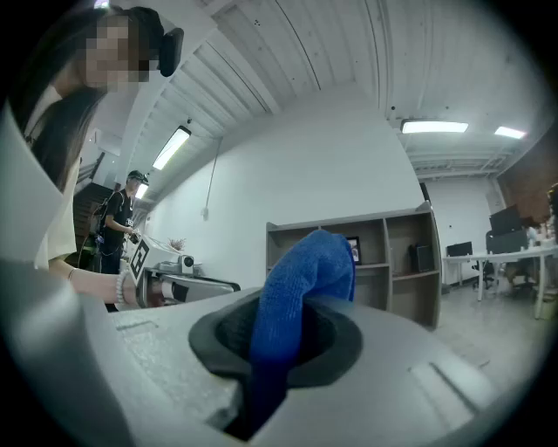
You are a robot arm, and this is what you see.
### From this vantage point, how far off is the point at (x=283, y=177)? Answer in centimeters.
104.0 cm

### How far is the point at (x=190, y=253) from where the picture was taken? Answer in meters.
1.439 m

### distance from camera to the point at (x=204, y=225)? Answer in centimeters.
141.2 cm

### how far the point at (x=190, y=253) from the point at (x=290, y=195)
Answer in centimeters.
141.8 cm

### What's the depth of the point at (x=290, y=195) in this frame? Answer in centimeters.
97.0 cm

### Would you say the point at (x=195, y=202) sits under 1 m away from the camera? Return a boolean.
false

